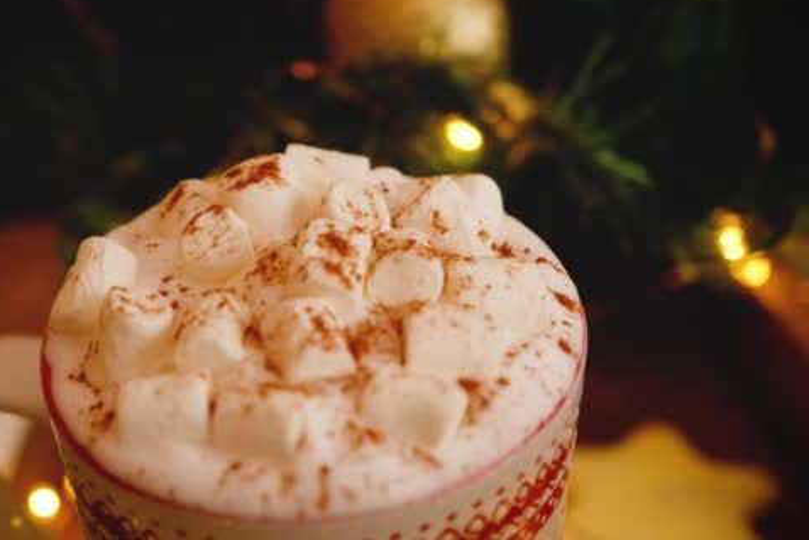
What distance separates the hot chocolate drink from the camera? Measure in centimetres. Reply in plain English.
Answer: The distance from the camera to the hot chocolate drink is 22.9 cm.
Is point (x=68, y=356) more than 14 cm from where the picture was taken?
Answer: Yes.
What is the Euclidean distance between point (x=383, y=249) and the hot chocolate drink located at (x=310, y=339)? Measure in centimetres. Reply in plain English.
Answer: From point (x=383, y=249) to the hot chocolate drink located at (x=310, y=339) it is 2.6 cm.
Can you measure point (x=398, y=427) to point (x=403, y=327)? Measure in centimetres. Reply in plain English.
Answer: A string stretched from point (x=398, y=427) to point (x=403, y=327) would measure 1.9 cm.
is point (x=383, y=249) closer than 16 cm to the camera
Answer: No.
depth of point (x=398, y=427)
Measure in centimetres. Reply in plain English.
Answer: Point (x=398, y=427) sits 22.3 cm from the camera.
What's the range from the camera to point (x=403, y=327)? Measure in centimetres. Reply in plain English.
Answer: The image puts point (x=403, y=327) at a depth of 23.4 cm.
